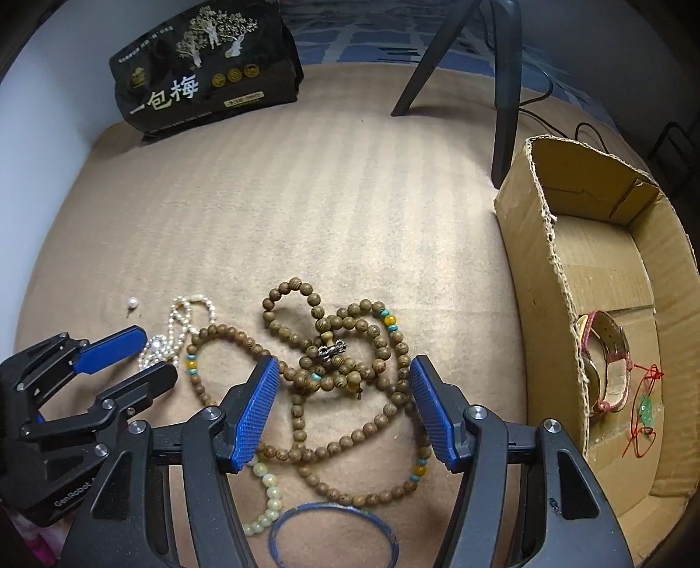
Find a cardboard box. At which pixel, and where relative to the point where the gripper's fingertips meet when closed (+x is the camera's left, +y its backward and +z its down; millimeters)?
(537, 279), offset (-84, 32, -41)

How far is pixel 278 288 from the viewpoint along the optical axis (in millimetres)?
139

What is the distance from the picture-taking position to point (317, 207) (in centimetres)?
17.2

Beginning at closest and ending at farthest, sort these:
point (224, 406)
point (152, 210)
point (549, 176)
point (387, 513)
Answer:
point (224, 406) < point (387, 513) < point (549, 176) < point (152, 210)

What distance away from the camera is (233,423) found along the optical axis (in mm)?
70

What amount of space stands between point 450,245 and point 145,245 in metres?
0.24

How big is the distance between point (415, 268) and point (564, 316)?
0.288 ft

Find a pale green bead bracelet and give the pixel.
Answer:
(271, 492)

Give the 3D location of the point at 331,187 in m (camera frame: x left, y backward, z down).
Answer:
(0.009, -0.178, -0.072)

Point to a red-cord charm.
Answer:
(645, 406)

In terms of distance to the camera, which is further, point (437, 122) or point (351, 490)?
point (437, 122)

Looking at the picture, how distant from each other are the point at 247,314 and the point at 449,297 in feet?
0.37

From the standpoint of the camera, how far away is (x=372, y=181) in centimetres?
17.7

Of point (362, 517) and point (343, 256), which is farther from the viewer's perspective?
point (343, 256)

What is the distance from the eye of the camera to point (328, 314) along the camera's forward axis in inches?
5.65

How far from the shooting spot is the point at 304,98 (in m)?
0.24

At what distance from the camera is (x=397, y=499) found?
10.1 cm

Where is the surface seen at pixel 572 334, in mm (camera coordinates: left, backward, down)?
(-78, -67, 15)

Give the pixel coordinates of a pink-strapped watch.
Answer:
[607, 362]

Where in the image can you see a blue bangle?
[332,533]

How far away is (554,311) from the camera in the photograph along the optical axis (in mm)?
81

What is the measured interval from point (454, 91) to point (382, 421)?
0.32 meters
